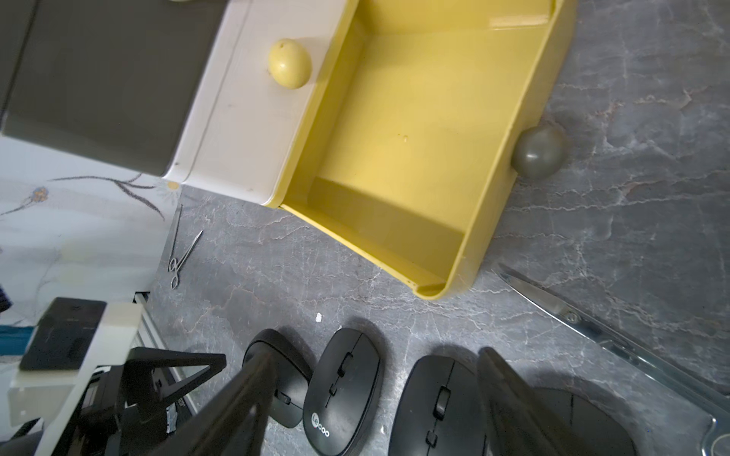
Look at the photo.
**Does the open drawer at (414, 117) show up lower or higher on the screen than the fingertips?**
Higher

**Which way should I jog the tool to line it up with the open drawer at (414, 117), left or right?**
Right

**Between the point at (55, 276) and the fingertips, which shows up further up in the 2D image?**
The point at (55, 276)

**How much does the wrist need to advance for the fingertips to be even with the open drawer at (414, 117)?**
About 7.2 inches

